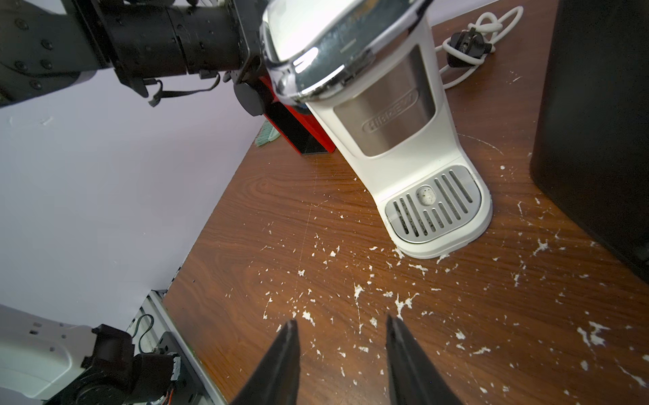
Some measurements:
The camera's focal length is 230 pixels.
### Which of the image's two halves, right or left, should you print if you want the drip tray near <438, 206> out of the print?
left

### For a person standing where the camera is and facing the same way, which hand, right or left, is nearer to the drip tray near <438, 206>?
right

